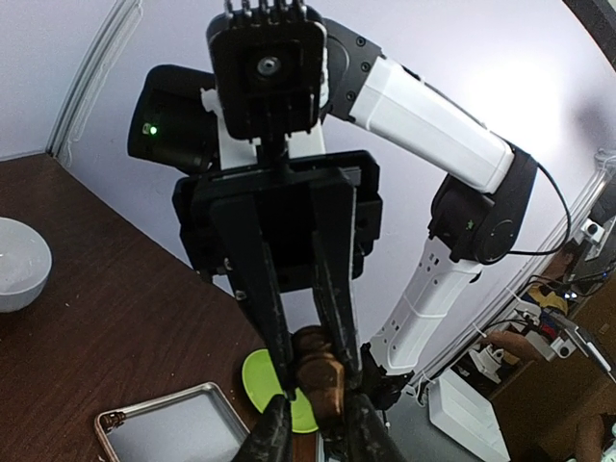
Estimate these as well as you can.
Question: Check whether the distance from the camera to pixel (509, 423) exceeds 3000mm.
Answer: no

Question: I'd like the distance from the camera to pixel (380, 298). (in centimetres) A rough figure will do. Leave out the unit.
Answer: 67

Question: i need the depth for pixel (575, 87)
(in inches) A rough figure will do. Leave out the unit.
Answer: 19

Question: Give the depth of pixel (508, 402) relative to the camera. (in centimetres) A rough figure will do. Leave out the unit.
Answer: 222

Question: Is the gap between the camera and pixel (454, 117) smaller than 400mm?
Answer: yes

